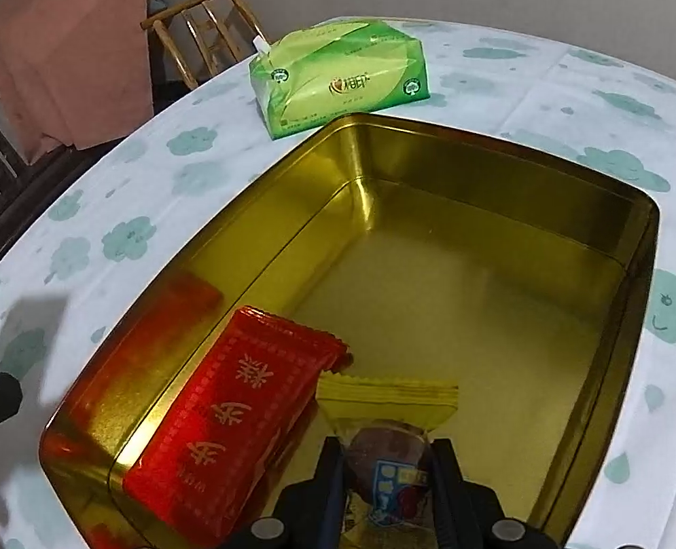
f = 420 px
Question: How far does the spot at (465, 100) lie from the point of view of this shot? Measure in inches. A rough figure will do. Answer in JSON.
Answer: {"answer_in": 13}

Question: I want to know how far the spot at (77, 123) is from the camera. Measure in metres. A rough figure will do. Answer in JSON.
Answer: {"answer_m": 1.59}

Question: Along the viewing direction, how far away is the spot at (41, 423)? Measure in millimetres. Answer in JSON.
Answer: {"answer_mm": 198}

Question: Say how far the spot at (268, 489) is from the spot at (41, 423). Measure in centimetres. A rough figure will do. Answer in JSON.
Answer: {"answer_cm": 17}

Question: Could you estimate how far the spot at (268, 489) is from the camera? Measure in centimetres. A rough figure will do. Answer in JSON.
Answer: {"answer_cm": 15}

